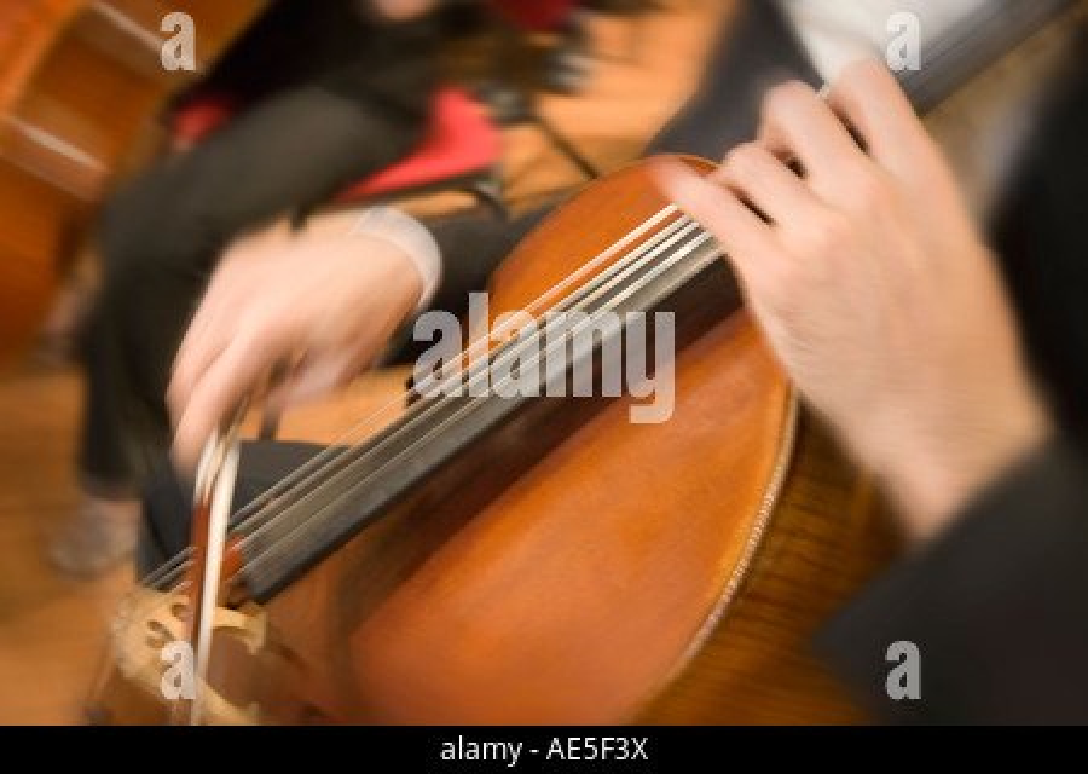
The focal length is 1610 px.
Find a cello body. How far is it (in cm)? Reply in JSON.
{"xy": [574, 552], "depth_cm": 103.4}
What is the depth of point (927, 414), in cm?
91.8
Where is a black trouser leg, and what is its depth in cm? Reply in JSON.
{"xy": [187, 250], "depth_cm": 170.1}
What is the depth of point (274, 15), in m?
1.839
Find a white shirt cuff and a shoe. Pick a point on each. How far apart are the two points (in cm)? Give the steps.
White shirt cuff: pixel (407, 245), depth ≈ 122.6 cm
Shoe: pixel (97, 538), depth ≈ 186.7 cm
Offset in the image plane ≈ 50.2 cm
Depth offset = 186.7 - 122.6 = 64.1 cm
Straight-line distance = sqrt(offset in the image plane^2 + depth offset^2) = sqrt(50.2^2 + 64.1^2) = 81.4 cm
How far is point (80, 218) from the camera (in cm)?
180.5
